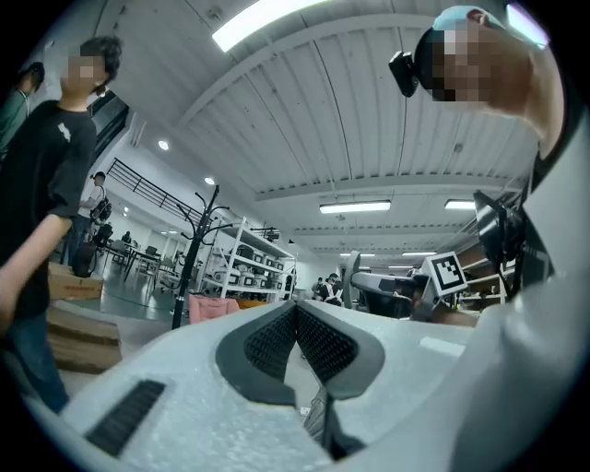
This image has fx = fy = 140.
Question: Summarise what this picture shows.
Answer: A wide-angle view past a gripper's dark, textured jaws shows a large indoor workspace with several people, shelves, equipment and a white ceiling with strip lights.

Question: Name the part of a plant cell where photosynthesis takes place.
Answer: The chloroplast

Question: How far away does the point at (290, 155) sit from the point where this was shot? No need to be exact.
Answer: 1.9 m.

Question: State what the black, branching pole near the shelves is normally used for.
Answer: It is normally used for hanging up coats, hats and bags.

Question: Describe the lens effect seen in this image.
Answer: Wide fisheye distortion with dark, rounded corners.

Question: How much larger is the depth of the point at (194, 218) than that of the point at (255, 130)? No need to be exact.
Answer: 4.0 m.

